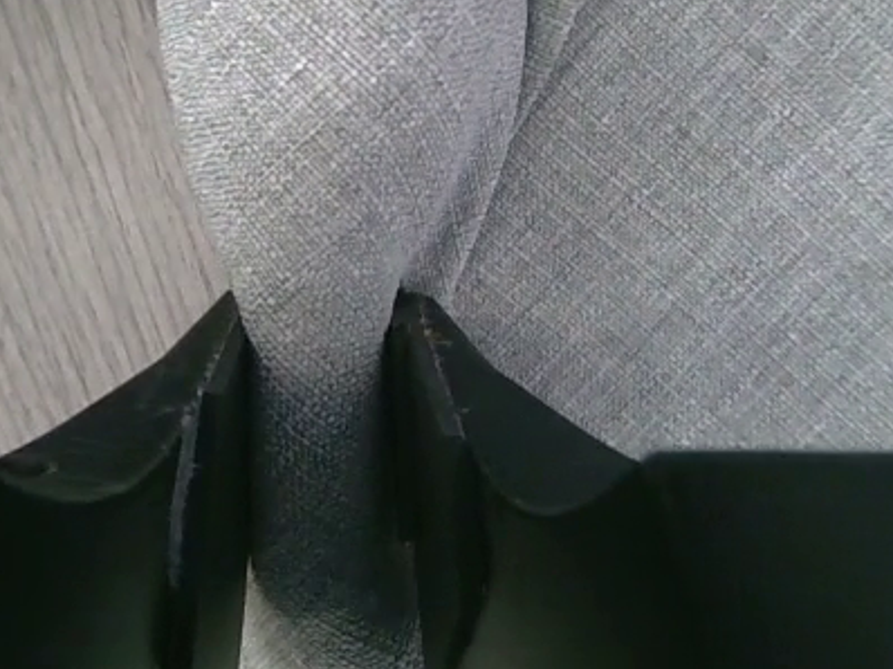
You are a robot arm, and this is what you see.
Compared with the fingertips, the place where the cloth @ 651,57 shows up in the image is higher.
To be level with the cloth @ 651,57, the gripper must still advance 30 millimetres.
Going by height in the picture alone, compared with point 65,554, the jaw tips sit higher.
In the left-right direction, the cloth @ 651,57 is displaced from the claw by 52 millimetres to the right.
